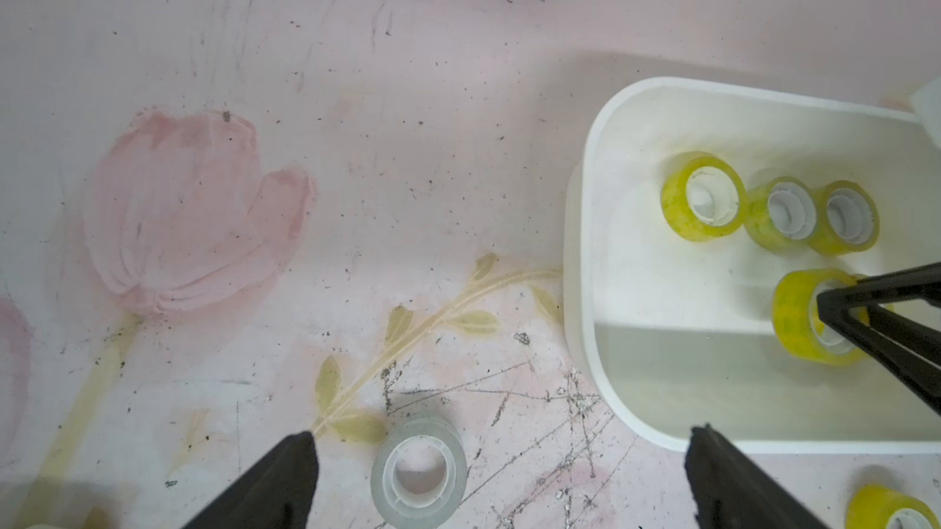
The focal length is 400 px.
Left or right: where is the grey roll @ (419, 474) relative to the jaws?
Hmm, left.
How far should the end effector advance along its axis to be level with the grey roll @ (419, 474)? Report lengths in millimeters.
That'd be 70 millimeters.
